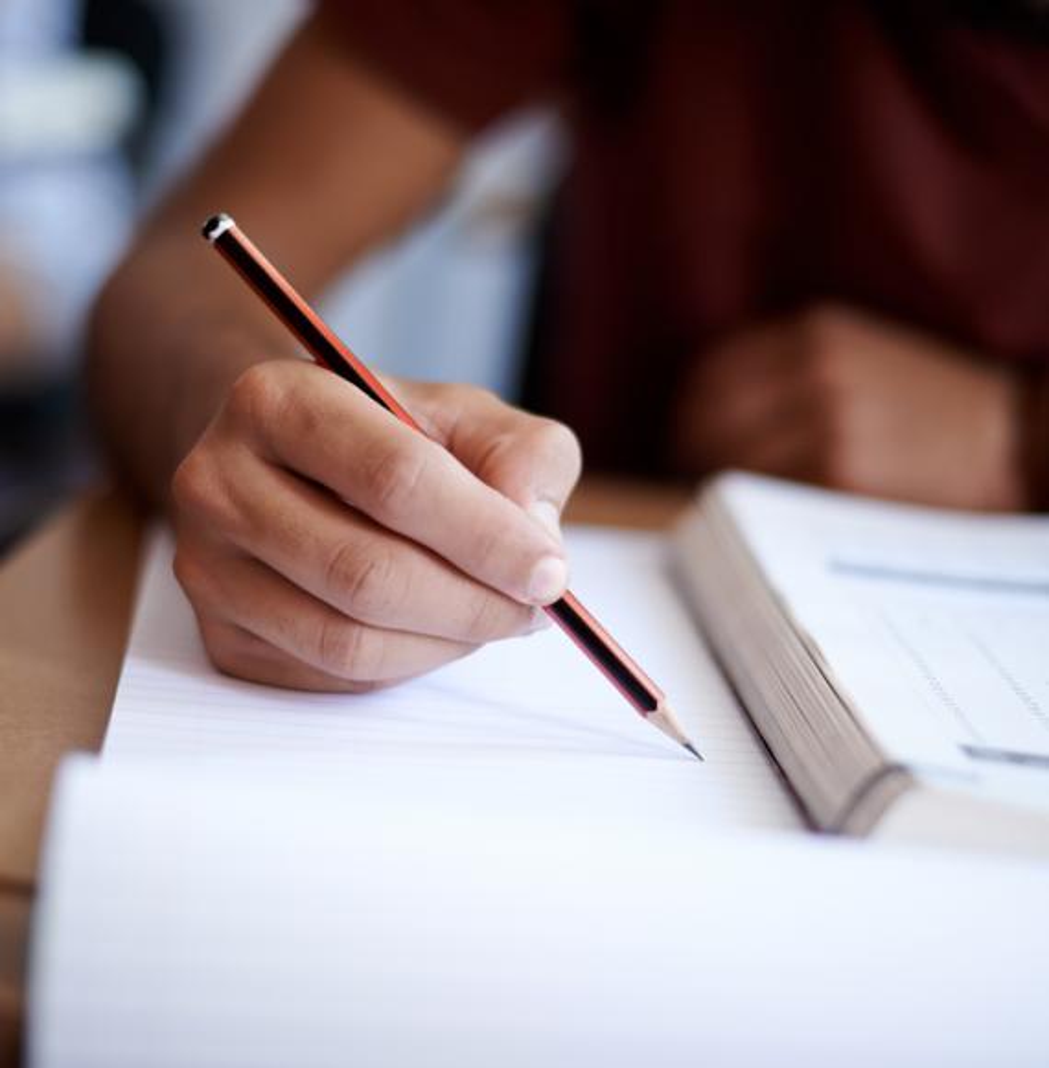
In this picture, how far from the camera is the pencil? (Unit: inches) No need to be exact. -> about 17 inches
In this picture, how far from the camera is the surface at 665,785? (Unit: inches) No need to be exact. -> about 16 inches
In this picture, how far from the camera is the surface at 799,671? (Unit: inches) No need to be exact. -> about 17 inches
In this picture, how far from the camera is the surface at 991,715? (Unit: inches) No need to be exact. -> about 17 inches
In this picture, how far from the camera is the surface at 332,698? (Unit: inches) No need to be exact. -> about 17 inches
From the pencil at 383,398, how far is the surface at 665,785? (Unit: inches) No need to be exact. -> about 4 inches
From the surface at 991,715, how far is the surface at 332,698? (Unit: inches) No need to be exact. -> about 6 inches
